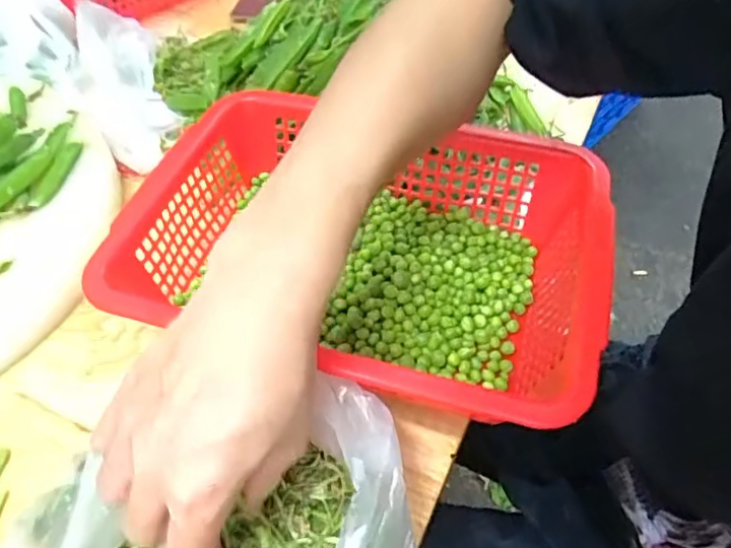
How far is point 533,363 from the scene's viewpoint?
366 mm

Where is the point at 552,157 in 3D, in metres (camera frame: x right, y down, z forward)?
(0.134, -0.083, 0.413)

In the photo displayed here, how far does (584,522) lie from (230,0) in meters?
0.729

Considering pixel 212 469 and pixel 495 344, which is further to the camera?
pixel 495 344

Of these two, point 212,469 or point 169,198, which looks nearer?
point 212,469

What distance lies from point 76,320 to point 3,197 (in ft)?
0.369

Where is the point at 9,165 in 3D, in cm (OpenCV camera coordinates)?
(-28.4, -8.6, 46.3)

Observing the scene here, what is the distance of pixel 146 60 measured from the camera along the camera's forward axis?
61.7cm

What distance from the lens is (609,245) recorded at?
0.361m

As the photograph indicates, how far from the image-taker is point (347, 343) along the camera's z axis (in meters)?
0.384

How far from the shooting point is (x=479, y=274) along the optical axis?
425 millimetres

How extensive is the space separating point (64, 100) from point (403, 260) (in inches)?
13.93

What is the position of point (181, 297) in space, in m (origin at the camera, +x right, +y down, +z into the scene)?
(-0.130, 0.017, 0.409)

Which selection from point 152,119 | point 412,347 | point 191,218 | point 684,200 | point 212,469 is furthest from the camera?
point 684,200

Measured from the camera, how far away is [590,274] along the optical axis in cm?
34.9

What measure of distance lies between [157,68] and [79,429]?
0.409 metres

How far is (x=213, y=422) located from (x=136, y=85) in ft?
1.528

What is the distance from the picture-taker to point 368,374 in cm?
29.8

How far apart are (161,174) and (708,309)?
1.316ft

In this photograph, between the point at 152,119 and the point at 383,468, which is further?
the point at 152,119

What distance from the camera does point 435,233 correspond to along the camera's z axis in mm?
444

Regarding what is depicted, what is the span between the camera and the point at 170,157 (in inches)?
16.41

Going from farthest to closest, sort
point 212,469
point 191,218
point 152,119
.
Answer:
1. point 152,119
2. point 191,218
3. point 212,469
